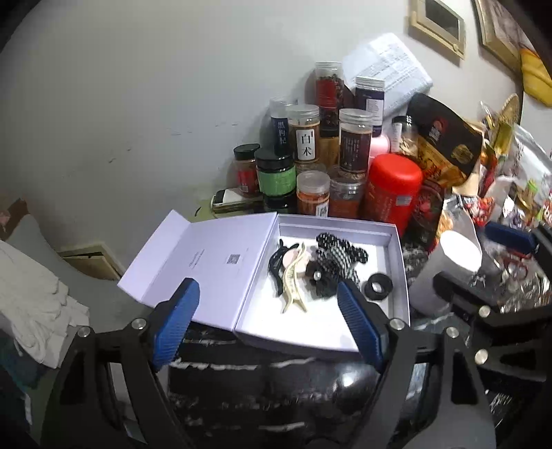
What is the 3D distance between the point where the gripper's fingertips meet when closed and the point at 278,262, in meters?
0.225

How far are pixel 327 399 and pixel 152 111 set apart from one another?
624mm

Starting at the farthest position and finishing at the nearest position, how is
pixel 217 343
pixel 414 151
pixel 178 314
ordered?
pixel 414 151
pixel 217 343
pixel 178 314

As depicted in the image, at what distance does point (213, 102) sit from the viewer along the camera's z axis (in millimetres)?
397

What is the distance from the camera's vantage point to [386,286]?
0.279 metres

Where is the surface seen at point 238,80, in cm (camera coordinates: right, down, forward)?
(-6.4, -29.6, 37.2)

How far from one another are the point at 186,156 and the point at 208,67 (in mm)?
218

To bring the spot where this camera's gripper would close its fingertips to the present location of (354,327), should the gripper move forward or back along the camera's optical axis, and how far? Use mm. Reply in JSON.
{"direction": "back", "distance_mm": 42}

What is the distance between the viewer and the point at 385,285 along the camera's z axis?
11.12 inches

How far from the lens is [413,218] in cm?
35.4

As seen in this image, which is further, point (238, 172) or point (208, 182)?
point (208, 182)

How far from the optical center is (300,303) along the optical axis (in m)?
0.310

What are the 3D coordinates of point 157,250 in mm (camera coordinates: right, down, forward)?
(-234, 60, 401)

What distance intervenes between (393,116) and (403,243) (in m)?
0.274

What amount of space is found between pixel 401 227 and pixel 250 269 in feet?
0.938

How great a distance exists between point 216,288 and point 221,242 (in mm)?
102

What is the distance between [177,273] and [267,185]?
0.230 metres

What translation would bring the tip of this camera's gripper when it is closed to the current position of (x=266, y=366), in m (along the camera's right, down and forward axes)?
(-0.003, 0.166, 0.112)

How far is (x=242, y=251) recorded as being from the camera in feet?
1.107

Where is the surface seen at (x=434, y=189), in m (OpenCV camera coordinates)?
(0.306, -0.059, 0.301)

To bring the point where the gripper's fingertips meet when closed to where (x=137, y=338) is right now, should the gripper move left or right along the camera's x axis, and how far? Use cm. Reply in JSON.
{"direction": "left", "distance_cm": 5.1}

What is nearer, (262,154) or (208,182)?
(262,154)

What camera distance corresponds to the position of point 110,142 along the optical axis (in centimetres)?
41.0

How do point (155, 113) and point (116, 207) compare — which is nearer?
point (155, 113)

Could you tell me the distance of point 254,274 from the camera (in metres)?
0.297

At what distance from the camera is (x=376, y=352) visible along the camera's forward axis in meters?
0.061

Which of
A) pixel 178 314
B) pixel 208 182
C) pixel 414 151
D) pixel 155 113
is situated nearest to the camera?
pixel 178 314
